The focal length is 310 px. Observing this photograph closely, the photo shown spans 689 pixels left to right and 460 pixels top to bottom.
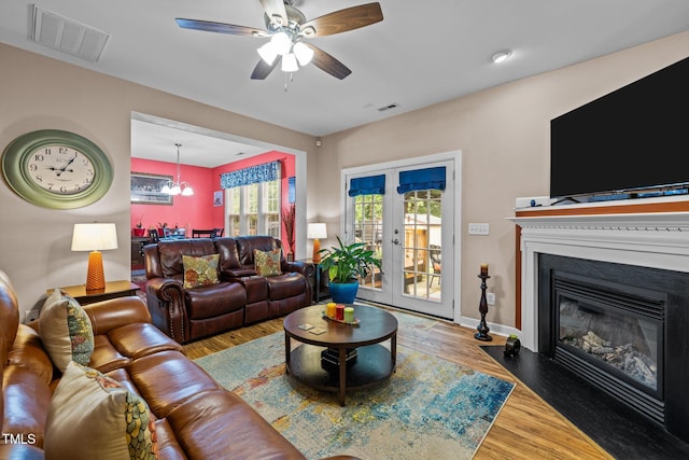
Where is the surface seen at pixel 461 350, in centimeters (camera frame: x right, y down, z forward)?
(112, 115, 294)

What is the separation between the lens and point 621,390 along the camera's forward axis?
2.05 metres

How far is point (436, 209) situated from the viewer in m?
3.96

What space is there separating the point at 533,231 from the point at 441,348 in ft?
4.58

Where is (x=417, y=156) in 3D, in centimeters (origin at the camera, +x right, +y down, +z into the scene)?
(96, -97, 407)

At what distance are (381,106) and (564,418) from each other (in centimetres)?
356

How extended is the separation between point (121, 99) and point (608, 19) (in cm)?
441

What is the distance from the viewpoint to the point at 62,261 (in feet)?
9.57

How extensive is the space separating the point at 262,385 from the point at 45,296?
2.24m

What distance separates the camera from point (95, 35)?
2473 mm

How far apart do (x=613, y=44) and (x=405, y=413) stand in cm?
336

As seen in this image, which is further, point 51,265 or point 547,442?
point 51,265

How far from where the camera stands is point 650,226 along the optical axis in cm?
181

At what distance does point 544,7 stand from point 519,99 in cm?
117

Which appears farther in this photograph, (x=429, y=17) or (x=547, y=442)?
(x=429, y=17)

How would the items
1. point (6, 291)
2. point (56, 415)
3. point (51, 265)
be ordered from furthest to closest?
point (51, 265) → point (6, 291) → point (56, 415)

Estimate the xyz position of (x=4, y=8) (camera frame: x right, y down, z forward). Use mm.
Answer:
(-2431, -1588, 2197)

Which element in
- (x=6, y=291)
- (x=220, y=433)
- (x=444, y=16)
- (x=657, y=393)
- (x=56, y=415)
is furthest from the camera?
(x=444, y=16)

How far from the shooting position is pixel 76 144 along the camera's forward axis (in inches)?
116

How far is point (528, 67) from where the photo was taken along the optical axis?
2953 millimetres

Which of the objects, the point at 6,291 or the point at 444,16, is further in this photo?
the point at 444,16

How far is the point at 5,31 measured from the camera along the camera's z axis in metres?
2.45

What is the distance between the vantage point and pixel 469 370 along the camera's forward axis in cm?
255
